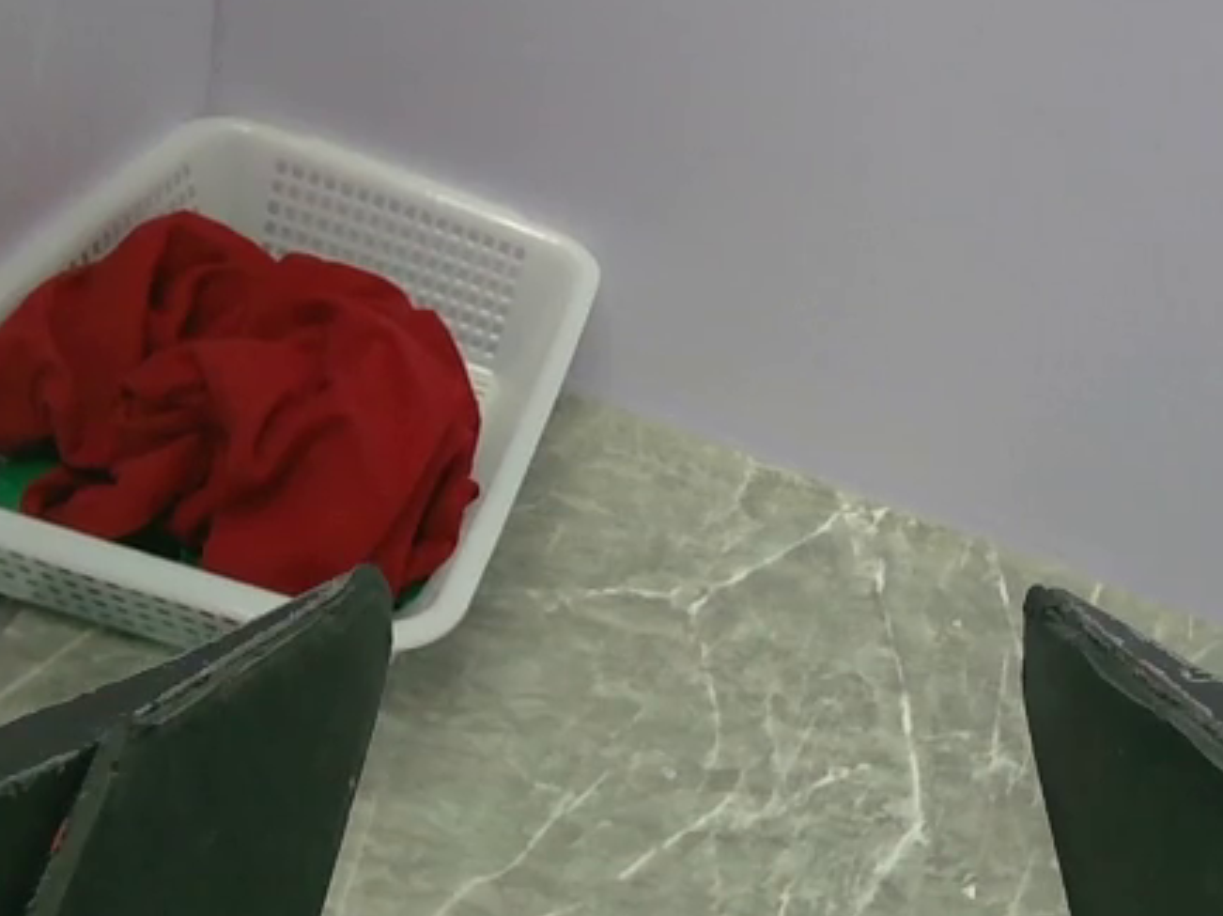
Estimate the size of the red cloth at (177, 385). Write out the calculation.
True size ≈ 22.0 cm
Edge pixels: (3, 327), (471, 483)
Apparent size = √((471 - 3)² + (483 - 327)²) = 493 px
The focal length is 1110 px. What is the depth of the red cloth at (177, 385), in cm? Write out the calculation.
Depth = focal length · true size / apparent size = 1110 · 22.0 / 493 = 49.5 cm
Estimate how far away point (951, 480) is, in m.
0.800
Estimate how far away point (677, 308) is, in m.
0.733
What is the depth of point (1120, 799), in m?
0.110
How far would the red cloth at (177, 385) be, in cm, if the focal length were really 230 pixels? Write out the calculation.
Depth = focal length · true size / apparent size = 230 · 22.0 / 493 = 10.3 cm
